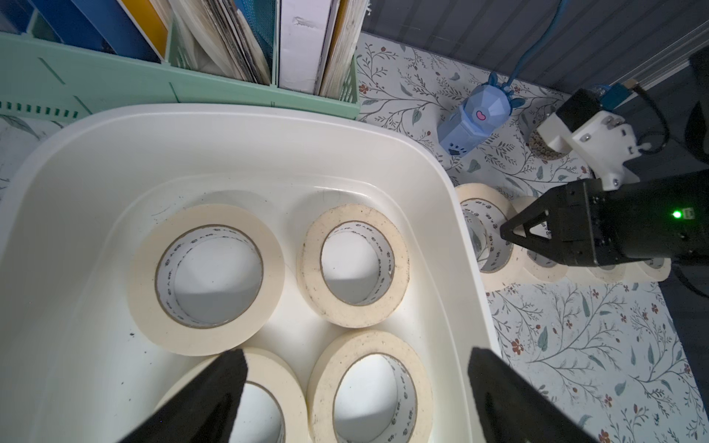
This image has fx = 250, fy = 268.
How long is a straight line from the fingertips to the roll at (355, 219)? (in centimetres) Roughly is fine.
roughly 18cm

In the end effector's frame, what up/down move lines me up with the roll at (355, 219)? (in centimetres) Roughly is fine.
3cm down

